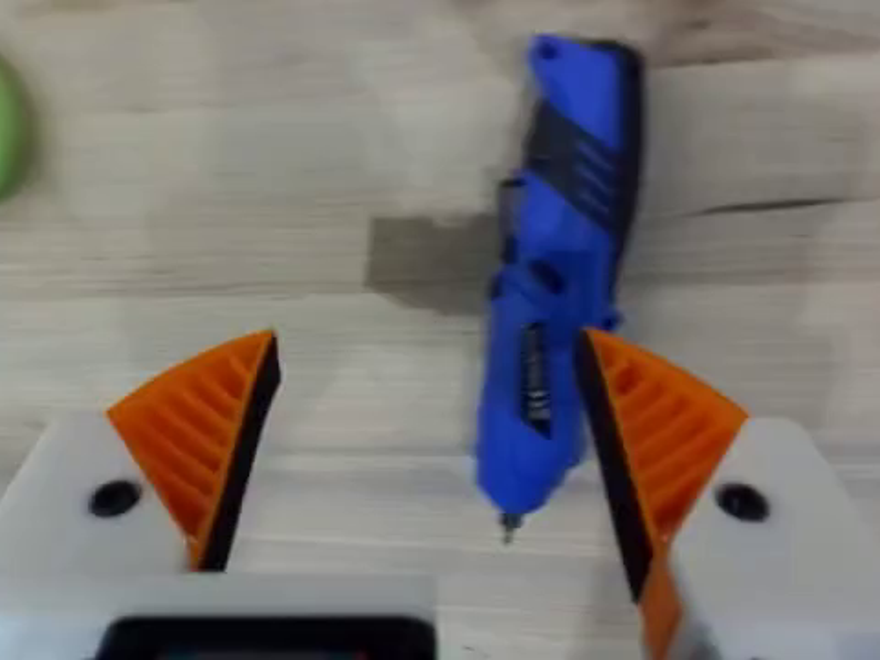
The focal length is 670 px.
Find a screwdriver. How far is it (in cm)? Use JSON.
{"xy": [554, 349], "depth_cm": 27.3}
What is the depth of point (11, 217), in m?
0.345
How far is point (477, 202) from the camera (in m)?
0.302
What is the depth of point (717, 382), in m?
0.310
